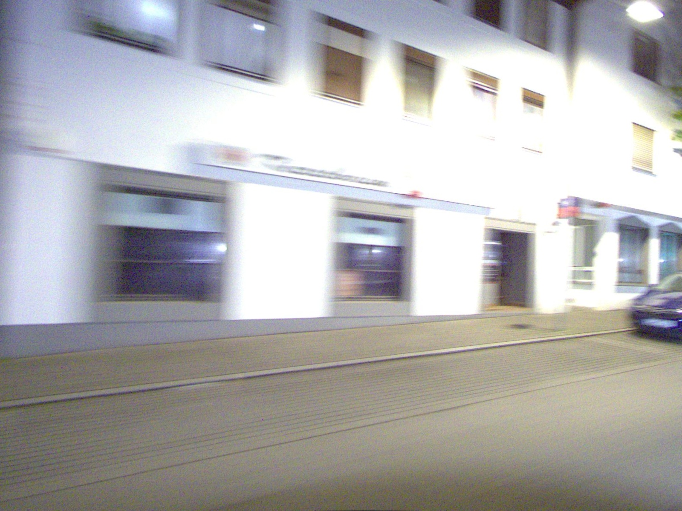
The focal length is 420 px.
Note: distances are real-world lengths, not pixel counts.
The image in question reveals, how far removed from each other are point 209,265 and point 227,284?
0.46 meters

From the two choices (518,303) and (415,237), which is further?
(518,303)

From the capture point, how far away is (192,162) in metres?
7.33

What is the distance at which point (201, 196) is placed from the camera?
298 inches

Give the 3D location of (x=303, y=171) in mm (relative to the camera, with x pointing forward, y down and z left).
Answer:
(8139, -1553, 699)

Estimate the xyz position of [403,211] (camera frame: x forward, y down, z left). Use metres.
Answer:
(9.21, -0.95, -1.38)

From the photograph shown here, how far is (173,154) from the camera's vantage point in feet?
23.6

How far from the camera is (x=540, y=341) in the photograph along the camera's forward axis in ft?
25.6

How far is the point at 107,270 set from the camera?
700 cm

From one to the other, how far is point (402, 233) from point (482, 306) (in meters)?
2.90

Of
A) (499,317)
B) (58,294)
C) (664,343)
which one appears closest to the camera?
(58,294)

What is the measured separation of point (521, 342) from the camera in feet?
25.2

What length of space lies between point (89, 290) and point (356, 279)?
4803 millimetres

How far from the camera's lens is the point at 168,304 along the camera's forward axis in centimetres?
716

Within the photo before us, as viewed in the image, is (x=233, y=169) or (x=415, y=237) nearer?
(x=233, y=169)

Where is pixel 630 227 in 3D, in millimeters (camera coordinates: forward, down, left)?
(13574, -917, -9789)

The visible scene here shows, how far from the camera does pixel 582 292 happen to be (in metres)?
13.3

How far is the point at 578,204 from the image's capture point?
12.2m

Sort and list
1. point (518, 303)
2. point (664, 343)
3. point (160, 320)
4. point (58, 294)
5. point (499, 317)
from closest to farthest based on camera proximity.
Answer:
point (58, 294) → point (160, 320) → point (664, 343) → point (499, 317) → point (518, 303)

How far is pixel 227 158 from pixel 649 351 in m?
8.10

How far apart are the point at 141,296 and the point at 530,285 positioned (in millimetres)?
9334

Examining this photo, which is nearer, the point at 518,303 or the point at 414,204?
the point at 414,204

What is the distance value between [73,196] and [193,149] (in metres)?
1.89
